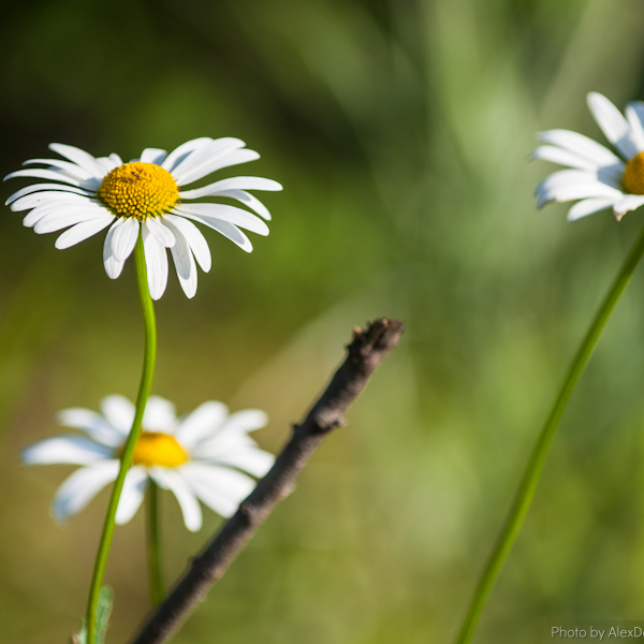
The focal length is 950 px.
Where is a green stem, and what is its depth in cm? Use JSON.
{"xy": [154, 544], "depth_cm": 16.6}
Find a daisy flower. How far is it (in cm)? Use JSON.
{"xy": [145, 204], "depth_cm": 14.8}
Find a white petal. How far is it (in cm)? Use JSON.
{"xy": [232, 187], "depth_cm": 14.9}
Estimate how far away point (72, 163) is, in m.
0.165
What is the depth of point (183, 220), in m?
0.153
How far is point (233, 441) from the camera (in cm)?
21.7
